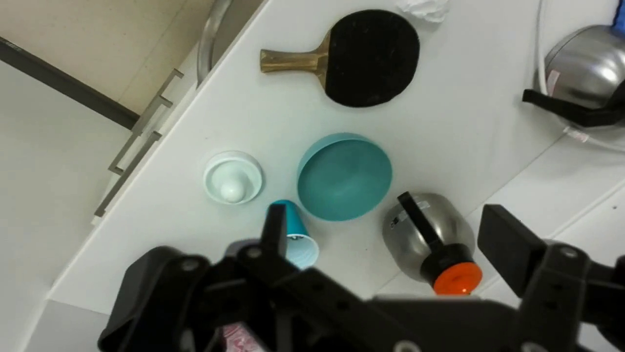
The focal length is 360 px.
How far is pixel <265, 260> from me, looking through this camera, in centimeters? 11.1 cm.
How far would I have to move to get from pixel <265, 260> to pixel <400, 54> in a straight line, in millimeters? 546 mm.
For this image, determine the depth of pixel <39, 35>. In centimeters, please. 127.8 cm.
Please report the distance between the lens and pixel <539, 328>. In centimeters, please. 7.5 cm.
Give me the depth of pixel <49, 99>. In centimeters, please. 123.7 cm.
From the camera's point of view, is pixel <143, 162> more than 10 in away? Yes.
